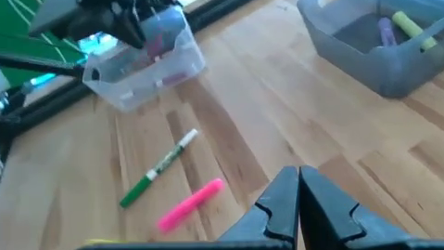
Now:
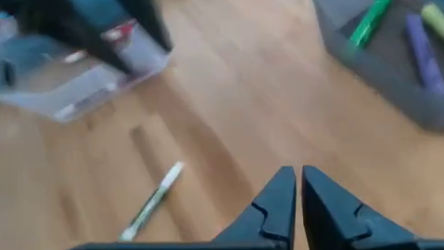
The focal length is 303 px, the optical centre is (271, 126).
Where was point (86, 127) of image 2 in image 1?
[138, 114]
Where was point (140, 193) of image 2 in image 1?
[166, 152]
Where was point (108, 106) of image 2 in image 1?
[156, 100]
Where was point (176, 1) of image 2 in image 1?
[216, 32]
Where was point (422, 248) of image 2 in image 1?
on the gripper
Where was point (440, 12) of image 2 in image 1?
[405, 15]
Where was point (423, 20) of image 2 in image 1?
[393, 23]
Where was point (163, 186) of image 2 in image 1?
[180, 145]
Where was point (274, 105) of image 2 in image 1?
[272, 90]
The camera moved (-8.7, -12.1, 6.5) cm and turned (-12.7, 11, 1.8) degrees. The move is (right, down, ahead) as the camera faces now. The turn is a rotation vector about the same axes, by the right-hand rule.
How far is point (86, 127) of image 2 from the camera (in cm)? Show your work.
Same point in image 1: (138, 114)
Lens distortion: small
Corrected for the turn = (138, 114) rotated by (12.7, -11, -1.8) degrees = (53, 45)
Parallax in y = 45 - 127 = -82 px
Pixels from centre = 45 - 126 = -81 px
Depth = (focal length · move down - pixels from centre · move ahead) / parallax = (303 · (-12.1) - (-81) · 6.5) / (-82) = (-3666.3 - (-526.5)) / (-82) = -3139.8 / (-82) = 38.3 cm
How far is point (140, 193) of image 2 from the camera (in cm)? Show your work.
Same point in image 1: (166, 152)
Lens distortion: small
Corrected for the turn = (166, 152) rotated by (12.7, -11, -1.8) degrees = (94, 88)
Parallax in y = 88 - 193 = -105 px
Pixels from centre = 88 - 126 = -38 px
Depth = (focal length · move down - pixels from centre · move ahead) / parallax = (303 · (-12.1) - (-38) · 6.5) / (-105) = (-3666.3 - (-247)) / (-105) = -3419.3 / (-105) = 32.6 cm
